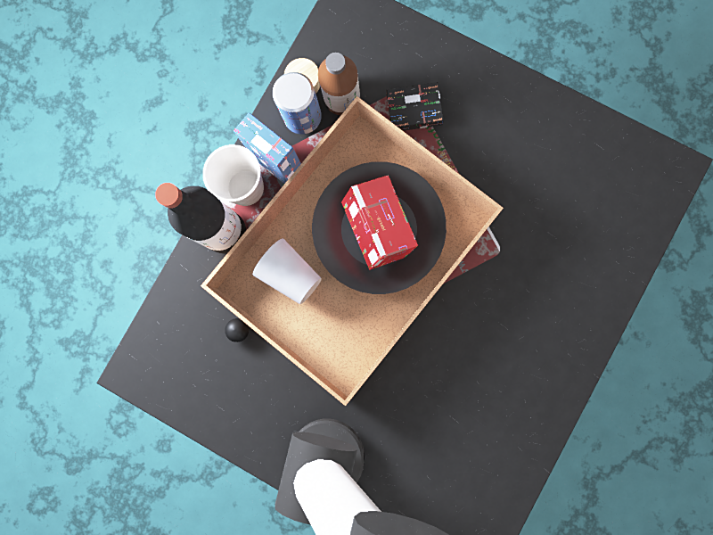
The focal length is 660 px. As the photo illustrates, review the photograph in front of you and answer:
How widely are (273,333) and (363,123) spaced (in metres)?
0.394

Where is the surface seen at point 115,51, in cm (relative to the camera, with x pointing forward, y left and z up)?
(198.5, 72.2, 64.7)

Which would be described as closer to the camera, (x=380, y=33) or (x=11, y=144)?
(x=380, y=33)

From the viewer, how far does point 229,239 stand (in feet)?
3.503

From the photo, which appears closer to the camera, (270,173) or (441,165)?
(441,165)

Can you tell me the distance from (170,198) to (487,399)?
0.603m

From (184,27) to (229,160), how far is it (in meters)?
1.074

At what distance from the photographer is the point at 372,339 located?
43.90 inches

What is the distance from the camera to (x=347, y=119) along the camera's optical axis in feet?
3.644

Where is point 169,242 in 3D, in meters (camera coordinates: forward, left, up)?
(1.914, 0.539, 0.073)

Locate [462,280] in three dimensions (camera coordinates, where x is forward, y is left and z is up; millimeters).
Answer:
(1122, -179, -22)

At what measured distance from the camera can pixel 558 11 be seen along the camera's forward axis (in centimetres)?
193.2

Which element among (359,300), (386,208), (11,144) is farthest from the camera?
(11,144)

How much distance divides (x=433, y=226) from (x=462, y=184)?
0.087 meters

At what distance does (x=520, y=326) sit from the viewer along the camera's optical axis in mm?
1109

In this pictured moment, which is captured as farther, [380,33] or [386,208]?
[380,33]

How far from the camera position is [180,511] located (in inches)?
72.07

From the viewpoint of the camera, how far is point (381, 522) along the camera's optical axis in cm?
59.5

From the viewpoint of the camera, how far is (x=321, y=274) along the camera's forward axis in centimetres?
113.1

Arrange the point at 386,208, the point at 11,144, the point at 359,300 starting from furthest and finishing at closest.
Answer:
the point at 11,144 → the point at 359,300 → the point at 386,208

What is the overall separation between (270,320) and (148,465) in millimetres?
961

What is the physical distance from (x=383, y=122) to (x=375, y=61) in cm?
15.0

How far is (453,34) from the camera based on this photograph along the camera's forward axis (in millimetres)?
1169
